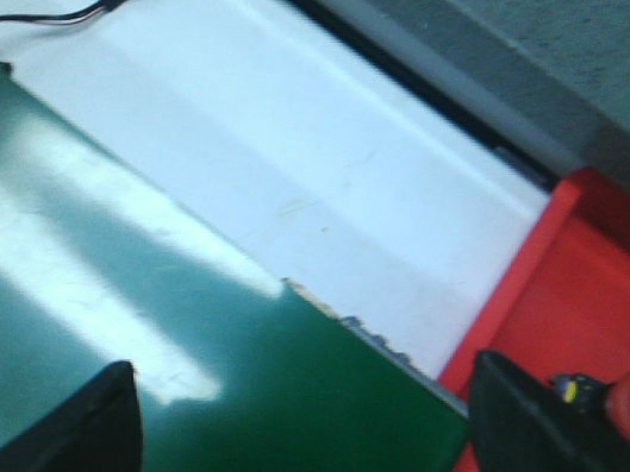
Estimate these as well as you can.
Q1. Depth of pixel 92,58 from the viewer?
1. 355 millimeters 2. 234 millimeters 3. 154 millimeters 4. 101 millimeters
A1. 1.

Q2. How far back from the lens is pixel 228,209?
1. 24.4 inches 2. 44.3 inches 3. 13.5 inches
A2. 3.

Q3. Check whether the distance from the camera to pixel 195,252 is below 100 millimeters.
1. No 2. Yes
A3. 1.

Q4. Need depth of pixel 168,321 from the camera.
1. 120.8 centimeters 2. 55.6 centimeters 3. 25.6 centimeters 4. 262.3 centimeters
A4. 3.

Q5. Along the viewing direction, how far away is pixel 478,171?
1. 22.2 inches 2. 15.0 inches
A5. 2.

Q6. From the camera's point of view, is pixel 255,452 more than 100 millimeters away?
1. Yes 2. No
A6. 1.

